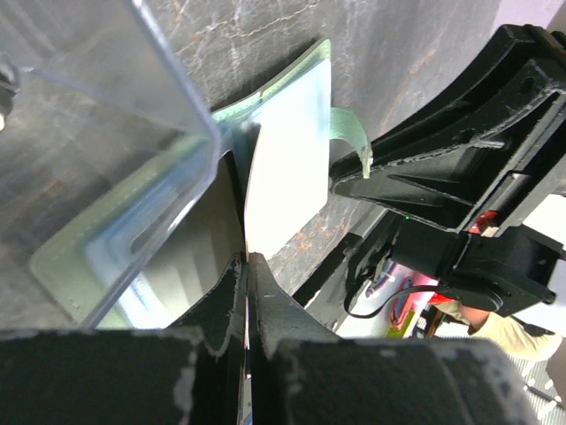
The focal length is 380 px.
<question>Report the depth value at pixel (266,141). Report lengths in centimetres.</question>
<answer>17.3</answer>
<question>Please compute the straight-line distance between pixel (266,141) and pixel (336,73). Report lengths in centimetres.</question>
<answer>7.0</answer>
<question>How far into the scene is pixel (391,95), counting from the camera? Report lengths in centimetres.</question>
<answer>29.9</answer>
